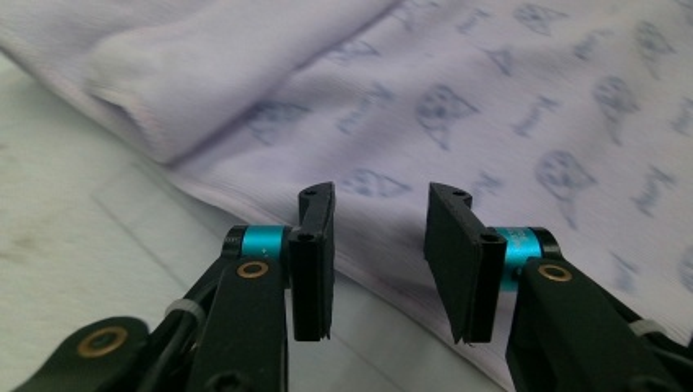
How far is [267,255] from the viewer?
0.080 metres

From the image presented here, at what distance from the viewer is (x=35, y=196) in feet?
0.459

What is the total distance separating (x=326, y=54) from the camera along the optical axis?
0.556 ft

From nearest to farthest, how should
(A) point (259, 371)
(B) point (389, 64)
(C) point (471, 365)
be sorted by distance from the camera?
(A) point (259, 371) < (C) point (471, 365) < (B) point (389, 64)

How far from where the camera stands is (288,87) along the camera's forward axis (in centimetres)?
15.9

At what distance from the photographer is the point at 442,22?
193 mm

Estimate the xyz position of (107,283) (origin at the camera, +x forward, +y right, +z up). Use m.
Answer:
(0.123, -0.084, -0.031)

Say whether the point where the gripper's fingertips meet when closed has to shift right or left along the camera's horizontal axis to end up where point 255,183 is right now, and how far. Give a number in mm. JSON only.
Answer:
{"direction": "left", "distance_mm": 41}

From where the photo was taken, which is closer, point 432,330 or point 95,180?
point 432,330

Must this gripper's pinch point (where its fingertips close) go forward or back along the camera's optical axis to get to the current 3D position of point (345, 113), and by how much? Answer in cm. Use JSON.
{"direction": "forward", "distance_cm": 3.9}

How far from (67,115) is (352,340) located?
0.162m

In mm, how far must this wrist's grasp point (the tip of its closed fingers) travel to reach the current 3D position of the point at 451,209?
31

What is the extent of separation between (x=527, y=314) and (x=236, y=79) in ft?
0.415

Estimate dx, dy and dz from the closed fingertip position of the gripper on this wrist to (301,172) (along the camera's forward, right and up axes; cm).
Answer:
(1.8, -2.6, 1.6)

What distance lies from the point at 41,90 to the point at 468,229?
0.205 meters

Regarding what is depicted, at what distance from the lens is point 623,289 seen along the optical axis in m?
0.104

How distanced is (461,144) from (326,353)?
98mm

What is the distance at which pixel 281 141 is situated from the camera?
0.144 m

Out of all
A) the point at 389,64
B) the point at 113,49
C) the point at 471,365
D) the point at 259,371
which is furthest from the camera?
the point at 389,64

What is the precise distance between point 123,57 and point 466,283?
143 mm

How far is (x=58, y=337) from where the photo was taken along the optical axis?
114 mm

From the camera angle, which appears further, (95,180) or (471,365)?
(95,180)

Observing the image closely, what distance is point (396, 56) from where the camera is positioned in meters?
0.176

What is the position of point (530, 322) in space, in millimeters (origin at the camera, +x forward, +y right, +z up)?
(68, 35, -24)

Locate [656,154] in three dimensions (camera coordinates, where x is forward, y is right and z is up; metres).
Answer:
(0.151, 0.133, 0.018)

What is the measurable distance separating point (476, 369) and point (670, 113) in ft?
0.517

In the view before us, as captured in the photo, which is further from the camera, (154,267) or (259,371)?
(154,267)
